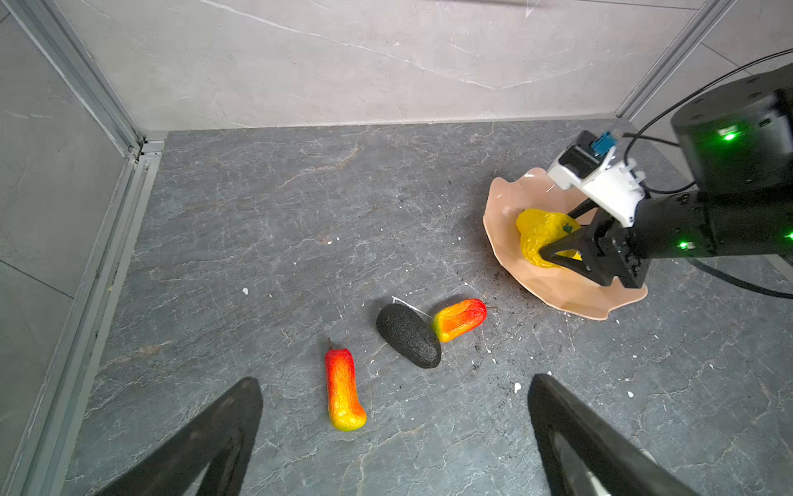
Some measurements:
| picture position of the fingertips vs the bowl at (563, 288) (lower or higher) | lower |
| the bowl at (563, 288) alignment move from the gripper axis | right by 261 mm; down by 165 mm |
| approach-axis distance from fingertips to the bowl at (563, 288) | 284 mm |
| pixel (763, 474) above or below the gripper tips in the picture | below |
